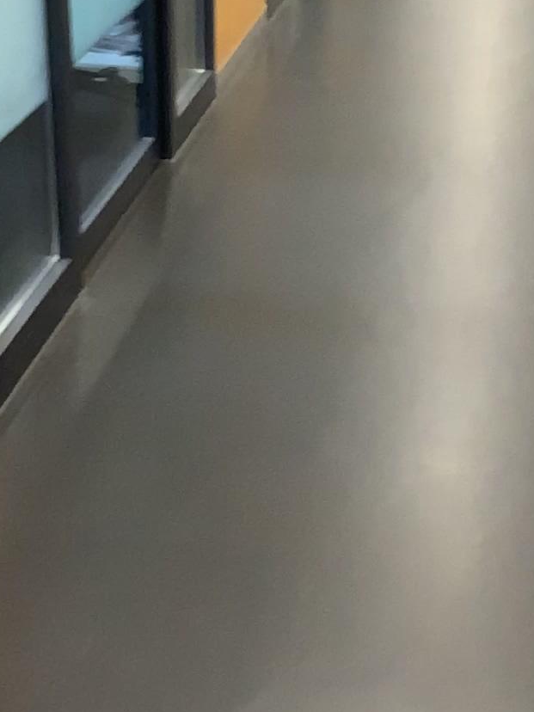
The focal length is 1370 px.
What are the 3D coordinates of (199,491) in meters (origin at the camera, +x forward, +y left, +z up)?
(2.59, 0.12, -0.24)

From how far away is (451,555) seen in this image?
2.42 m

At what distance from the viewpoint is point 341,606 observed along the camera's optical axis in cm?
230

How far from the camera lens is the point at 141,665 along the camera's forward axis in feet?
7.17

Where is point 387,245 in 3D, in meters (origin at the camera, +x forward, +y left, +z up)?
(3.56, -0.31, 0.28)

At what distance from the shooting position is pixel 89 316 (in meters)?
3.20

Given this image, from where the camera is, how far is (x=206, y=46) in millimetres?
4666

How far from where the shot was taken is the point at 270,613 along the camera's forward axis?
2289mm

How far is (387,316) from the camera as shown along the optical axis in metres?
3.20

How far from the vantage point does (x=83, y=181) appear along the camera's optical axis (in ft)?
12.3

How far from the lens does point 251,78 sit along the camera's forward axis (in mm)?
4899
